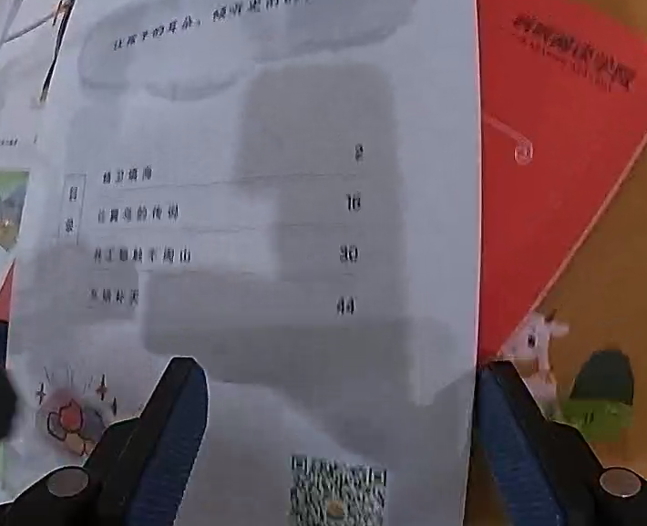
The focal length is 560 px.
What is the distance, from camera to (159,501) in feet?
0.280

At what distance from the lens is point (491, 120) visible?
0.131 metres

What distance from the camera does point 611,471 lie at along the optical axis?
0.076m

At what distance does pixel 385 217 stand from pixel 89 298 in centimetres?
10.0

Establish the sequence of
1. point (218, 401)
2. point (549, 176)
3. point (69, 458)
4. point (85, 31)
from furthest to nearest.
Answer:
1. point (85, 31)
2. point (69, 458)
3. point (218, 401)
4. point (549, 176)

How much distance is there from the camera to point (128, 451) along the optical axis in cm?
8.7

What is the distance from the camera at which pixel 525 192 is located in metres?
0.125

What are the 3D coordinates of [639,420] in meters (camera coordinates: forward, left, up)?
(0.107, -0.069, -0.036)

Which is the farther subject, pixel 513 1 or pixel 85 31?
pixel 85 31

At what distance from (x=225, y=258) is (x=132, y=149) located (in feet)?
0.179

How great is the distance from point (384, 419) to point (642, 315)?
0.208 feet

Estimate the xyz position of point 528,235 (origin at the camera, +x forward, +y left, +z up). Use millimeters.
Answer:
(123, -47, 6)

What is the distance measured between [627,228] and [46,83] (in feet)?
0.739

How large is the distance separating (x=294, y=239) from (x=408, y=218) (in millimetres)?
29

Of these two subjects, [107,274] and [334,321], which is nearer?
[334,321]

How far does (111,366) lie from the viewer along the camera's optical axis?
6.40 inches

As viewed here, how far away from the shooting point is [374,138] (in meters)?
0.136

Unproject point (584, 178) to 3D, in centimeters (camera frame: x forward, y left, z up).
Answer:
(12.0, -6.1, 1.9)

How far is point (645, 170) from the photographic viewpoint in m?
0.116

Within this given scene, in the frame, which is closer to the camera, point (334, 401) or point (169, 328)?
point (334, 401)

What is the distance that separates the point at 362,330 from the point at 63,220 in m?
0.116

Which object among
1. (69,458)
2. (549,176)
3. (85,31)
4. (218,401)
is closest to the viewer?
(549,176)

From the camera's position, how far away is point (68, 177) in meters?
0.185
